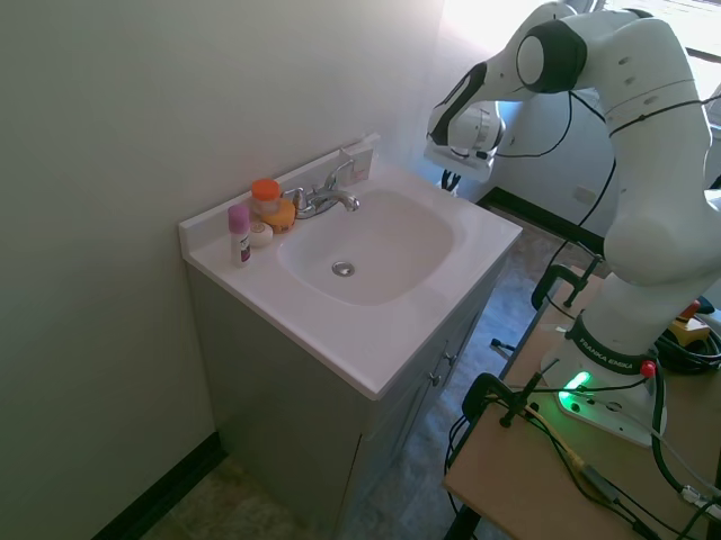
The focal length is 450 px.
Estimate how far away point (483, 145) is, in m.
1.069
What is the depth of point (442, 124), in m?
1.023
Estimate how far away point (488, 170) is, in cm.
120.1
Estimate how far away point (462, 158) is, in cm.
122.2
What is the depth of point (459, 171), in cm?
124.8
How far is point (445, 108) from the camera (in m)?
1.011
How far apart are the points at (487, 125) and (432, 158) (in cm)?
24.2
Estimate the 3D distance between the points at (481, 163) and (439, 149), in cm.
12.2
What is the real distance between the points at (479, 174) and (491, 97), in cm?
34.0
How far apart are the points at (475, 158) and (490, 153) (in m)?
0.040
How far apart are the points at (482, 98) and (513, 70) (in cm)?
9.0
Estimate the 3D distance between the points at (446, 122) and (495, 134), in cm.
12.8
